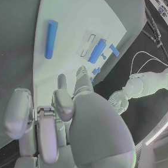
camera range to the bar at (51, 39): 10.2 cm
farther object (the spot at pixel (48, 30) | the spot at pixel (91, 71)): The spot at pixel (91, 71)
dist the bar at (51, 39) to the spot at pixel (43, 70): 7.1 cm
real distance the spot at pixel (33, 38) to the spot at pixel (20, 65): 4.3 cm
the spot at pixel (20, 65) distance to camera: 10.7 cm
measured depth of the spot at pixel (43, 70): 15.5 cm
